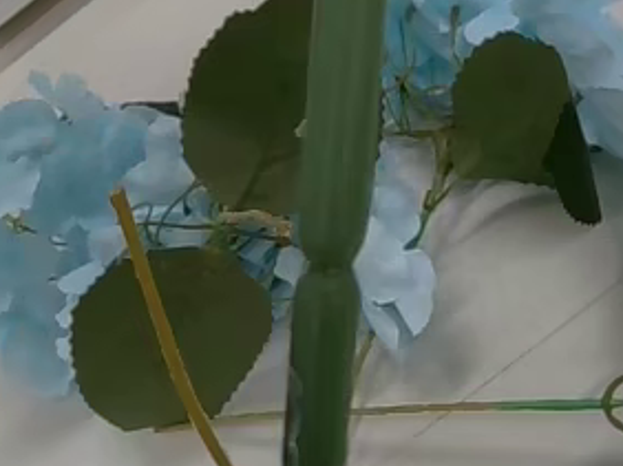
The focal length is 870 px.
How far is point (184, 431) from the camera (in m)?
0.404
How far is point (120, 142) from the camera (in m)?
0.423
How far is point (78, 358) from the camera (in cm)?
37.2
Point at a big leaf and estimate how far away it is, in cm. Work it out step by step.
Pixel: (244, 107)
Edge pixels: (235, 207), (252, 11)
Size in the image = √((252 − 235)² + (207 − 11)²) = 197 px
True size ≈ 8.1 cm
Depth = focal length × true size / size in the image = 870 × 8.1 / 197 = 35.8 cm
